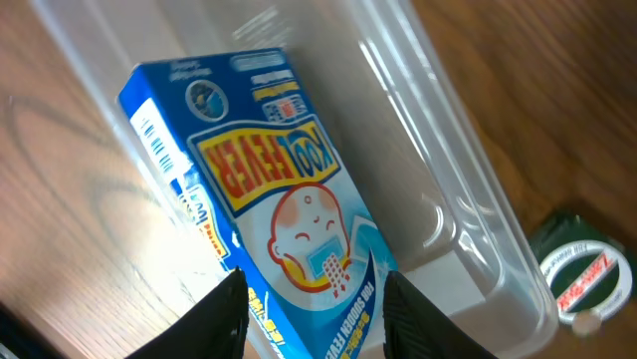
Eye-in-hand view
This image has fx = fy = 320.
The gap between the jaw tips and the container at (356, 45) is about 18 cm.
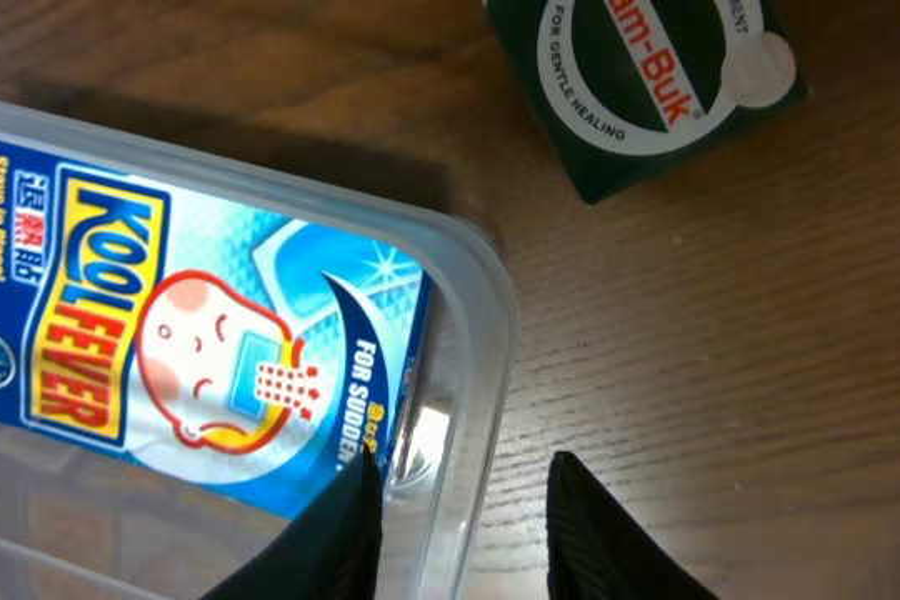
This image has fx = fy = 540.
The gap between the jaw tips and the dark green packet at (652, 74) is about 11 cm.
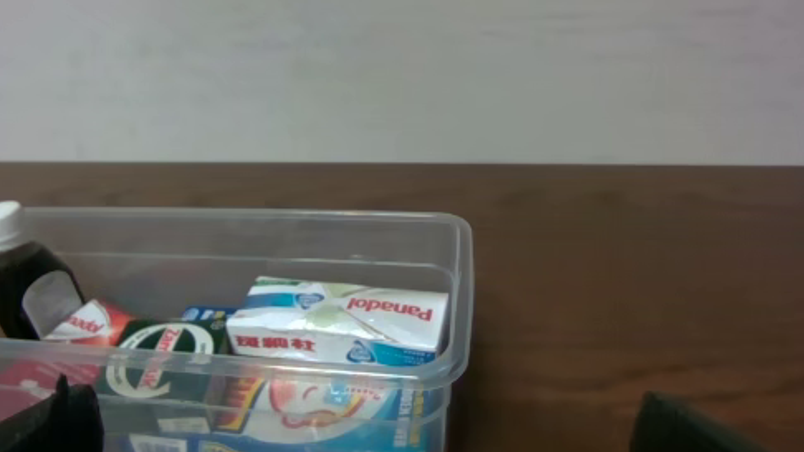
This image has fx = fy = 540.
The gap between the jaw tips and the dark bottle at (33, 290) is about 32 cm.
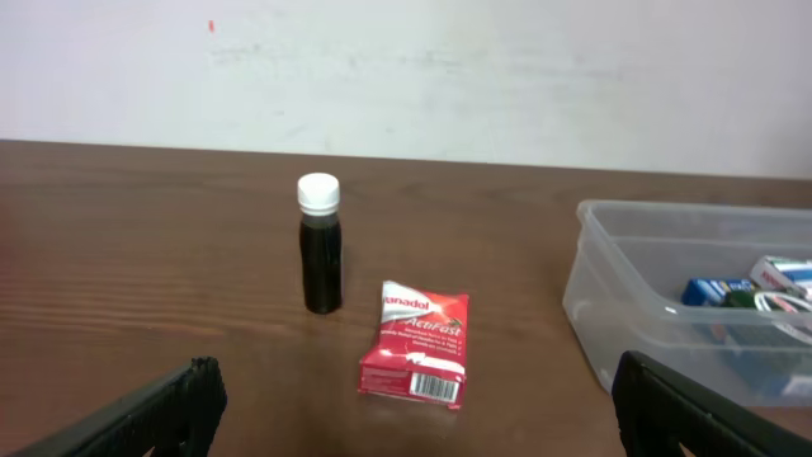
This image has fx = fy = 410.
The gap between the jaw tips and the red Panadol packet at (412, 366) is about 18 cm.
